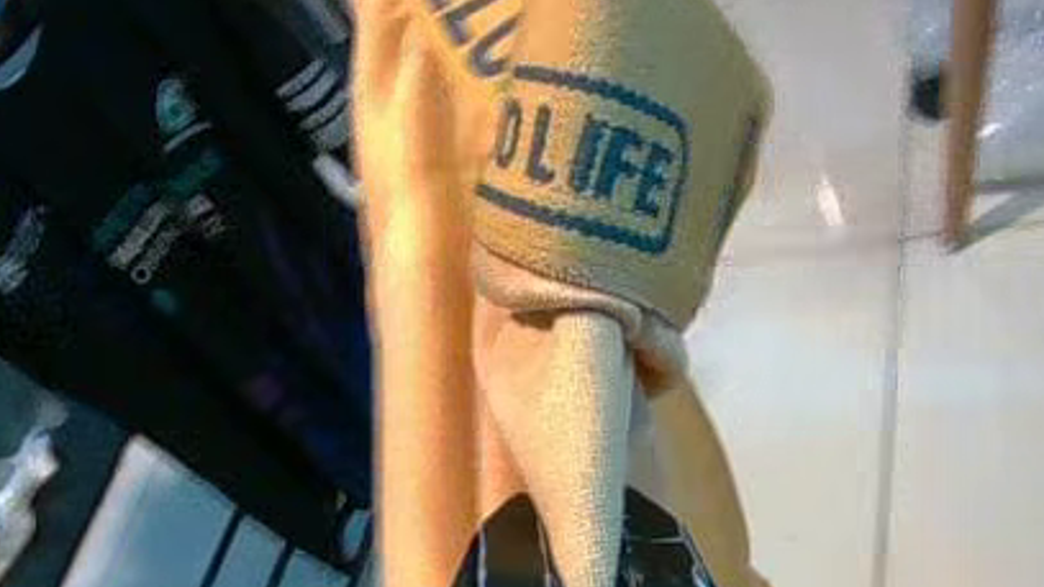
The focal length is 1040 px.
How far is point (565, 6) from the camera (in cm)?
10.5
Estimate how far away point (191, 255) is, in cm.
90.4
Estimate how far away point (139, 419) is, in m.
0.92
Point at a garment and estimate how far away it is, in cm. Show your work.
Pixel: (124, 211)
Edge pixels: (55, 386), (287, 36)
Apparent size = sqrt((287 - 55)^2 + (386 - 36)^2) = 420 px
Real size: about 35.6 cm
Depth = focal length * real size / apparent size = 1040 * 35.6 / 420 = 88.2 cm
